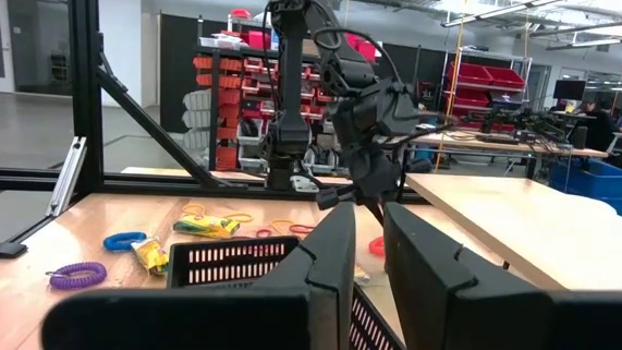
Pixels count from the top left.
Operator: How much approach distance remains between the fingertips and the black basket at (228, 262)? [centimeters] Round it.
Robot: 26 centimeters
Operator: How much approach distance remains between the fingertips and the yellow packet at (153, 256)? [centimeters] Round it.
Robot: 27 centimeters
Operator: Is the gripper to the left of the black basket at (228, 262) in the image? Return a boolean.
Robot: False
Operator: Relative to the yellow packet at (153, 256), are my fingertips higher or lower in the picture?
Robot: Higher
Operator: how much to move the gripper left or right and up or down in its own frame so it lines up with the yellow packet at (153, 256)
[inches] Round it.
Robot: 9 inches left, 8 inches down
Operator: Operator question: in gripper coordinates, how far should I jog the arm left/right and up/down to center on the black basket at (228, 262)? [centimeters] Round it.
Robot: 14 centimeters left, 22 centimeters down
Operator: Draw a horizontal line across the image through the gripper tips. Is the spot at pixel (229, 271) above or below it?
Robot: Below
